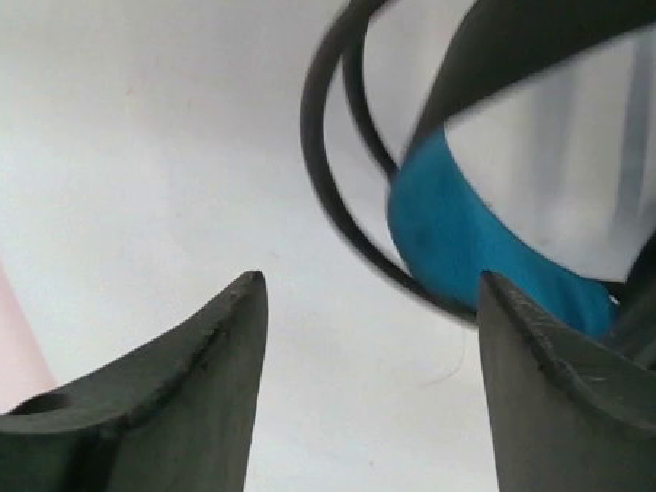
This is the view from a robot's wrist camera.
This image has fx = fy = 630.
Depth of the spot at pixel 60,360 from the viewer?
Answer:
The depth is 58.0 cm.
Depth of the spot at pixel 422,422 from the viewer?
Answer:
The depth is 36.6 cm.
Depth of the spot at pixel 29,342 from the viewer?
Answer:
The depth is 58.6 cm.
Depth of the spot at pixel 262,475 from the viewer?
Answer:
The depth is 11.1 cm.
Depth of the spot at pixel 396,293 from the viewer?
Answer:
The depth is 32.0 cm.
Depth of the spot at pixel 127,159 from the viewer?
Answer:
The depth is 37.5 cm.
